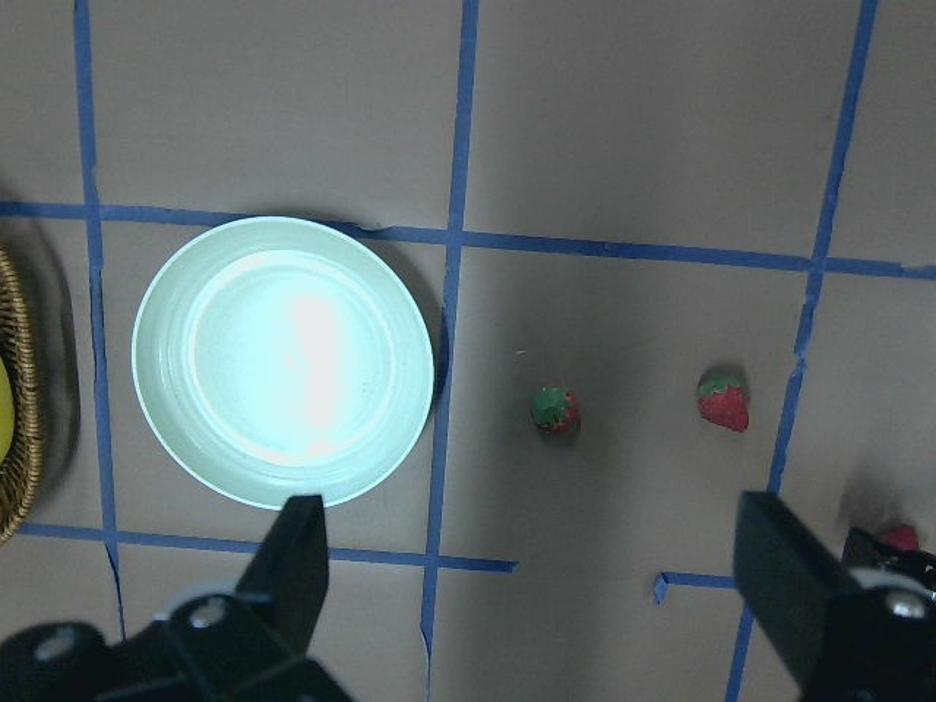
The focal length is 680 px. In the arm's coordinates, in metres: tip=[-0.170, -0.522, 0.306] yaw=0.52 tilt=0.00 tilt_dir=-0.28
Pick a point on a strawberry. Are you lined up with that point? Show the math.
Strawberry: pixel (723, 402)
Going straight down, the gripper lands at: (506, 311)
Offset right in the image ≈ 0.138 m
Offset up in the image ≈ -0.057 m
Image right, in the arm's axes = (cos(yaw), sin(yaw)) = (cos(0.52), sin(0.52)) = (0.868, 0.497)
Image up, in the arm's axes = (-sin(yaw), cos(yaw)) = (-0.497, 0.868)
Move = offset right * image right + offset up * image up = 0.138 * (0.868, 0.497) + (-0.057) * (-0.497, 0.868) = (0.148, 0.019) m
Goal = tip + move = (-0.170, -0.522) + (0.148, 0.019) = (-0.022, -0.503) m
Distance to move = sqrt(0.148^2 + 0.019^2) = 0.149 m
Lined up (within 0.02 m)? 0.149 >= 0.02, so no
